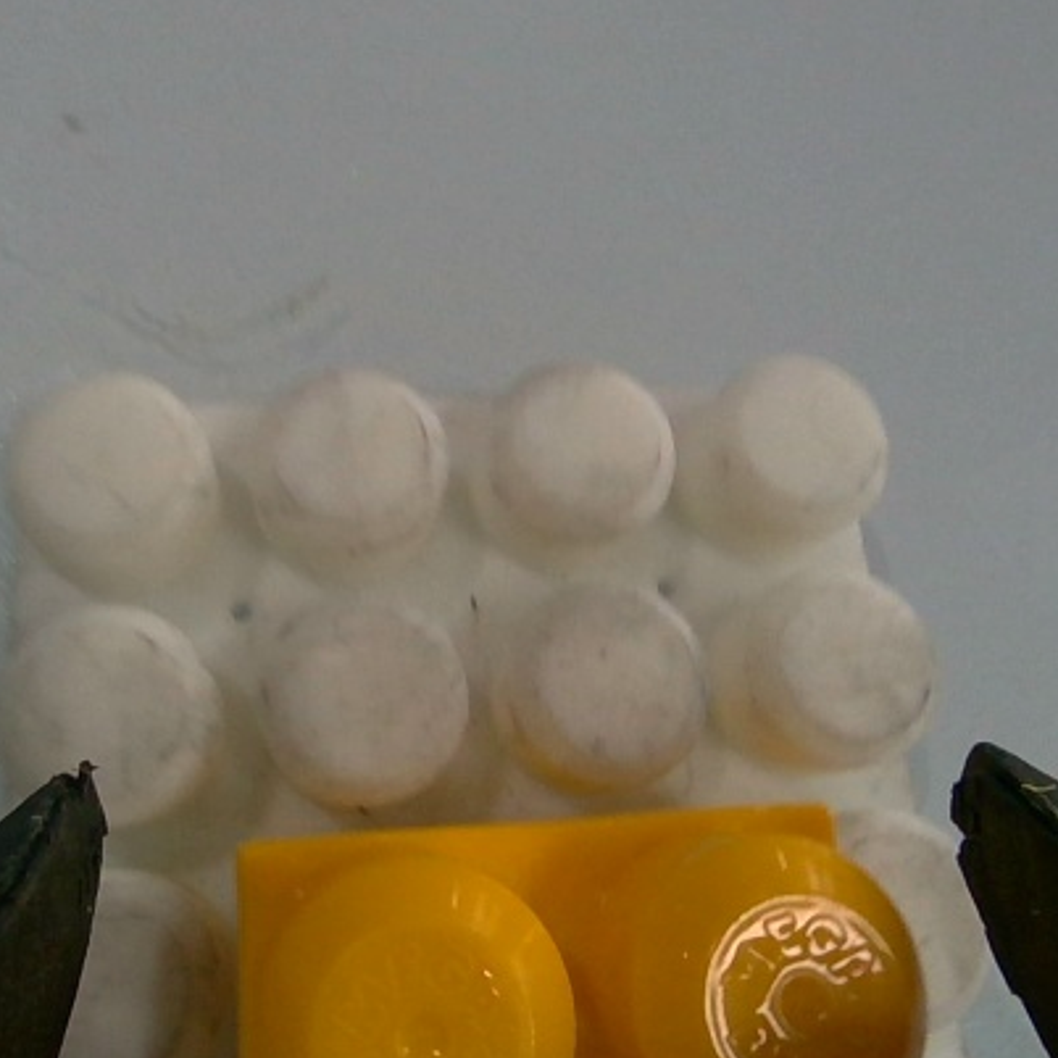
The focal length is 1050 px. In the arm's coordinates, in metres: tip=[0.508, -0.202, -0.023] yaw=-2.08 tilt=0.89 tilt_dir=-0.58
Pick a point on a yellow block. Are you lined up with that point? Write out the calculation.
Yellow block: pixel (577, 985)
Spot straight below the gripper: (441, 803)
Offset right in the picture ≈ 0.009 m
Offset up in the picture ≈ -0.020 m
Picture right, in the arm's axes = (cos(yaw), sin(yaw)) = (cos(-2.08), sin(-2.08)) = (-0.487, -0.873)
Picture up, in the arm's axes = (-sin(yaw), cos(yaw)) = (0.873, -0.487)
Move = offset right × picture right + offset up × picture up = 0.009 × (-0.487, -0.873) + (-0.020) × (0.873, -0.487) = (-0.022, 0.002) m
New position = tip + move = (0.508, -0.202) + (-0.022, 0.002) = (0.486, -0.200) m
Distance to move = √((-0.022)² + 0.002²) = 0.022 m
Lined up (within 0.02 m)? 0.022 ≥ 0.02, so no
